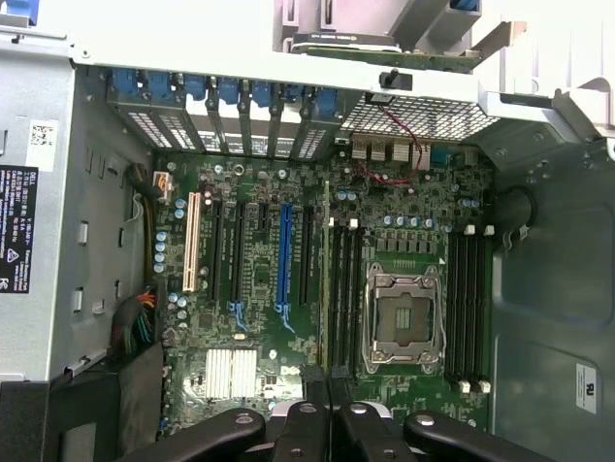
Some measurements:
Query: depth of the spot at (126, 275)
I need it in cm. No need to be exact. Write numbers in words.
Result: twenty-nine centimetres
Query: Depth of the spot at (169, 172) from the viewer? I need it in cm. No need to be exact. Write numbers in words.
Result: thirty-four centimetres
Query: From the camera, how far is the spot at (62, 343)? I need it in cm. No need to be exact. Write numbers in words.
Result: twenty centimetres
